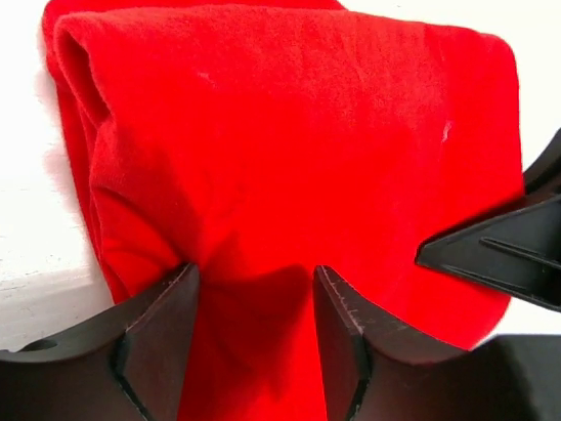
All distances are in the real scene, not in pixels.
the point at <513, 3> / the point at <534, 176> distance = 121 millimeters
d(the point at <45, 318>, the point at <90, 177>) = 45 millimeters
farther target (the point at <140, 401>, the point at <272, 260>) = the point at <272, 260>
